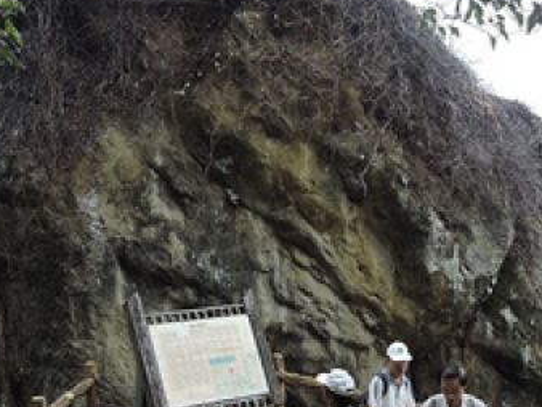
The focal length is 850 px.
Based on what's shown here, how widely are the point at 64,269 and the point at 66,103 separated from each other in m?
2.02

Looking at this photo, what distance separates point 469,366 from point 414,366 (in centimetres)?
82

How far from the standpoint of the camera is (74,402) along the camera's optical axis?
8.35m

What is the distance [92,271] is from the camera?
9153 millimetres

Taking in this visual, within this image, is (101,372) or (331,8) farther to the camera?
(331,8)

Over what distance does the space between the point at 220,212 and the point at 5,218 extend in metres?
2.39

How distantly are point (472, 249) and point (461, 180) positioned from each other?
91 cm

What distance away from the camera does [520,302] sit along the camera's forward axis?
10.9m

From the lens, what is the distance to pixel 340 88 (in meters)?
10.5

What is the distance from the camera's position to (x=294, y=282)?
9860 millimetres

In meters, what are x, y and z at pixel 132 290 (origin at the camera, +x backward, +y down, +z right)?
(-9.31, 0.96, -1.51)

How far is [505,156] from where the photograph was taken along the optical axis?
37.3ft

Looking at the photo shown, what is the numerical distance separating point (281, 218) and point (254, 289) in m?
0.92

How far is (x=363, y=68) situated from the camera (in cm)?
1071

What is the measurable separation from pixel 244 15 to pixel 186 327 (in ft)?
14.5

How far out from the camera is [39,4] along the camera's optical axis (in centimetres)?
1032

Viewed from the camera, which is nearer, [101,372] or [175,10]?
[101,372]

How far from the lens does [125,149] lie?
984 cm

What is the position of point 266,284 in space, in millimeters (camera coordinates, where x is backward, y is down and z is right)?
(-9758, 936, -40)

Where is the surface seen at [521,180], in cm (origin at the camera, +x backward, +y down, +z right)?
(-1143, -32, 343)
